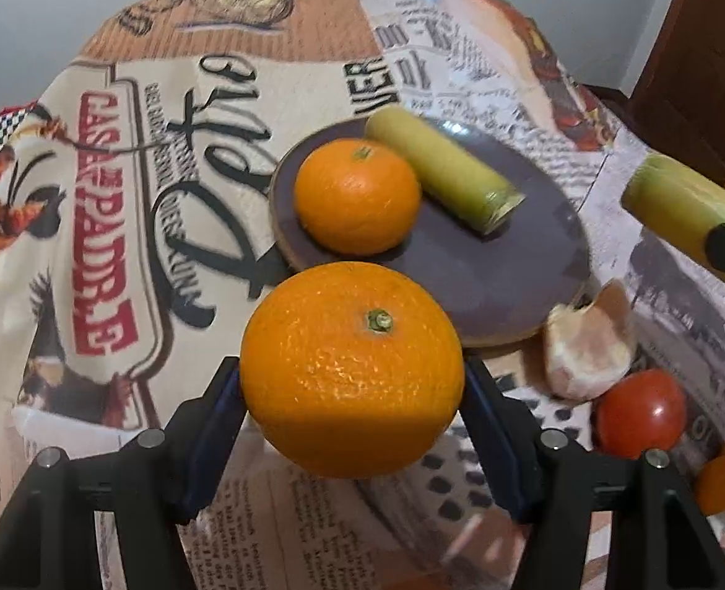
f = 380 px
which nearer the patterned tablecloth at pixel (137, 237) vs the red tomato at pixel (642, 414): the red tomato
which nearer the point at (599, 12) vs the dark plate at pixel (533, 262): the dark plate at pixel (533, 262)
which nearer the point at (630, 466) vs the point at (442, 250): the point at (630, 466)
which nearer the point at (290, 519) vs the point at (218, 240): the point at (290, 519)
